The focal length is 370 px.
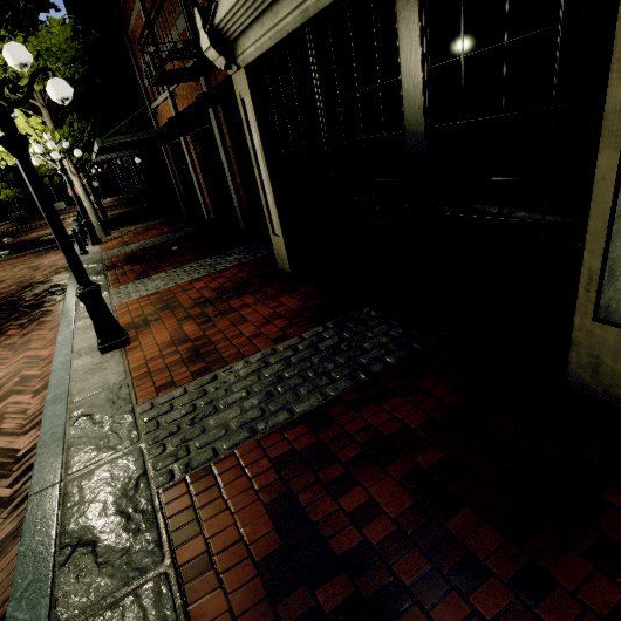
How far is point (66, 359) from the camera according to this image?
5014 mm

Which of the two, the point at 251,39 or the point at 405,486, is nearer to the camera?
the point at 405,486

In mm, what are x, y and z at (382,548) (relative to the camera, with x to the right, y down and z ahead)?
(393, 1310, 1994)

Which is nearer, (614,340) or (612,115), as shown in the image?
(612,115)

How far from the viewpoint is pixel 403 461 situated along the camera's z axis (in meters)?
2.50

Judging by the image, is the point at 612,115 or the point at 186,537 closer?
the point at 612,115

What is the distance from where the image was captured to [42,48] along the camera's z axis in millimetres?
11863

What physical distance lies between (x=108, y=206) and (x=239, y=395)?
32950 millimetres

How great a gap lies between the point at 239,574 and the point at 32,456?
272 centimetres

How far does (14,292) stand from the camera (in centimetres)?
999

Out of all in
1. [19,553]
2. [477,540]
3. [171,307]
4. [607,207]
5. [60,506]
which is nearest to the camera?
[477,540]

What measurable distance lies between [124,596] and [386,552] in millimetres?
1463

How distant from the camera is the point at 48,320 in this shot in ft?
23.7

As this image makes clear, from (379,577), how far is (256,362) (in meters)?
2.46

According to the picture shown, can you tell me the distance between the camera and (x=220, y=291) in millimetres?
6415

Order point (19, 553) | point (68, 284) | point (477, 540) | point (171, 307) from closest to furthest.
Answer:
point (477, 540) → point (19, 553) → point (171, 307) → point (68, 284)

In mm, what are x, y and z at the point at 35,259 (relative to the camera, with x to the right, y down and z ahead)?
(-10509, -1904, 14336)

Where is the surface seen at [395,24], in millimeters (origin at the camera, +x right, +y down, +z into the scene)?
(681, -2293, 3143)

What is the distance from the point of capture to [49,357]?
219 inches

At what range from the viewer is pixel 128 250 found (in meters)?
11.5

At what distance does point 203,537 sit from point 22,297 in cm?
978

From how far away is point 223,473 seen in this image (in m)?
2.69

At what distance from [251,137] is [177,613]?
5.92 m
